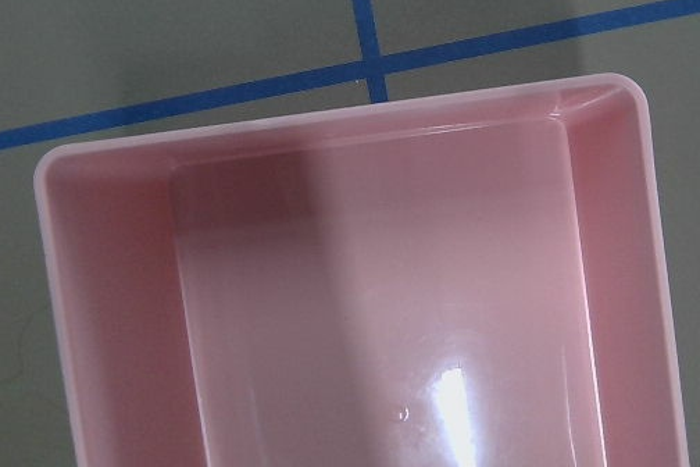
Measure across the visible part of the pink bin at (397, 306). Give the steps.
Real span ≈ 24.3 cm
Edge pixels: (63, 360), (667, 290)
Apparent span = √((667 - 63)² + (360 - 290)²) = 608 px
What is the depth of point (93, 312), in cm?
28.1
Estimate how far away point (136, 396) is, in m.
0.305
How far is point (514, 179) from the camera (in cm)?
34.9
